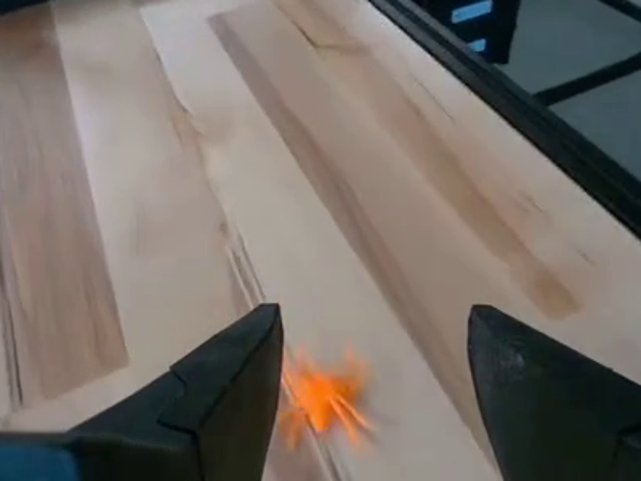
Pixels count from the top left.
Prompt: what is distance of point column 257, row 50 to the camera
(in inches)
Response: 12

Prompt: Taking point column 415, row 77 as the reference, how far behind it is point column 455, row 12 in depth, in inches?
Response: 9

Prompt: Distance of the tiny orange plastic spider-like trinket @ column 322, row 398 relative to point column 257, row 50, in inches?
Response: 8

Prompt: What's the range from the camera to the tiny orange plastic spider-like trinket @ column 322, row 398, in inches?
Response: 6

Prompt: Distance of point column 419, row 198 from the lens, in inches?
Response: 8

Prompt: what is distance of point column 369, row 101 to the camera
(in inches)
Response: 10

